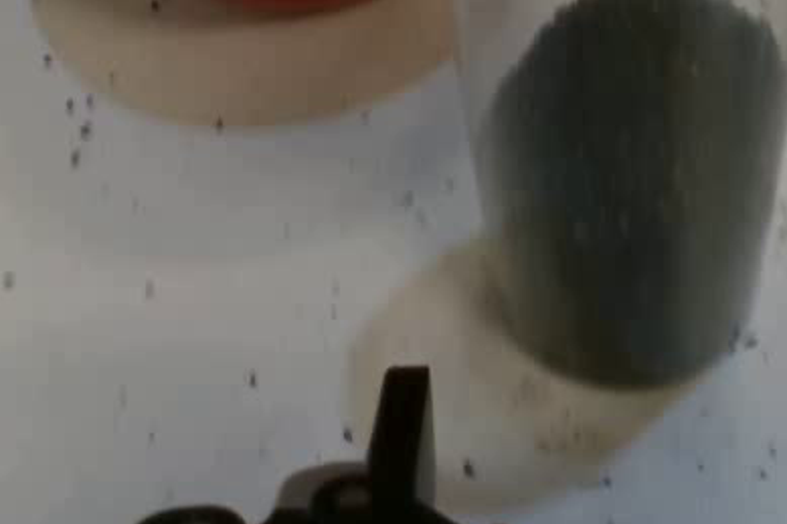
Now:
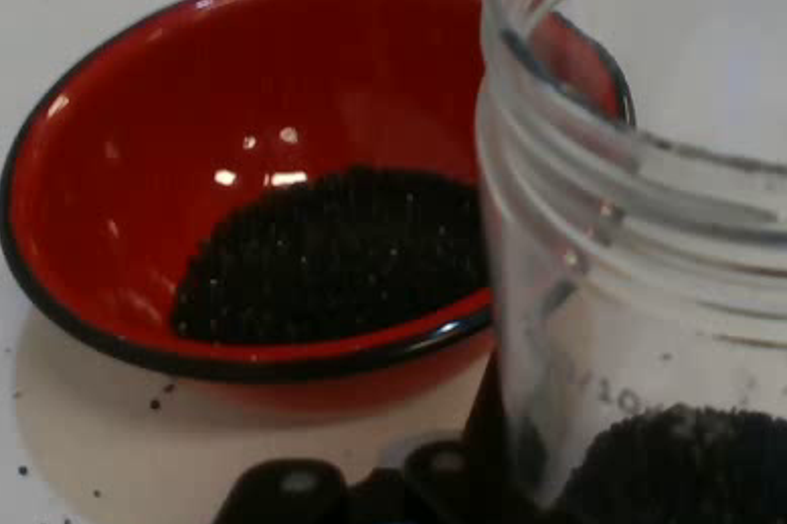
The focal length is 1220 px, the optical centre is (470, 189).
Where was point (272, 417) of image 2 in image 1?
[257, 12]
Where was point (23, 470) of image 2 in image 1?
[47, 58]
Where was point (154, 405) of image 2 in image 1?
[154, 6]
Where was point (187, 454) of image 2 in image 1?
[186, 43]
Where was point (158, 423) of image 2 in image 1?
[159, 21]
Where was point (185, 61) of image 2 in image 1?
out of view
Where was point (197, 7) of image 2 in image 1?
out of view
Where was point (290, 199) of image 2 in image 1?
out of view
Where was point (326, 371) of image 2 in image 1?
out of view
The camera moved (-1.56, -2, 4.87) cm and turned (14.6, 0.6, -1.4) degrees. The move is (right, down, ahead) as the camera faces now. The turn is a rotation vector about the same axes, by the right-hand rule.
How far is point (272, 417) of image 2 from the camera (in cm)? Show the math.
Same point in image 1: (257, 12)
Lens distortion: small
Corrected for the turn = (257, 12) rotated by (-14.6, -0.6, 1.4) degrees = (245, 319)
Disparity in y = 319 − 417 = -98 px
Pixels from centre = 319 − 189 = 130 px
Depth = (focal length × move down − pixels from centre × move ahead) ÷ disparity = (1220 × (-2) − 130 × 4.87) ÷ (-98) = (-2440 − 633.1) ÷ (-98) = -3073.1 ÷ (-98) = 31.4 cm
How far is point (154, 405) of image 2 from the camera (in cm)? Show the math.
Same point in image 1: (154, 6)
Lens distortion: small
Corrected for the turn = (154, 6) rotated by (-14.6, -0.6, 1.4) degrees = (143, 311)
Disparity in y = 311 − 405 = -94 px
Pixels from centre = 311 − 189 = 122 px
Depth = (focal length × move down − pixels from centre × move ahead) ÷ disparity = (1220 × (-2) − 122 × 4.87) ÷ (-94) = (-2440 − 594.14) ÷ (-94) = -3034.14 ÷ (-94) = 32.3 cm
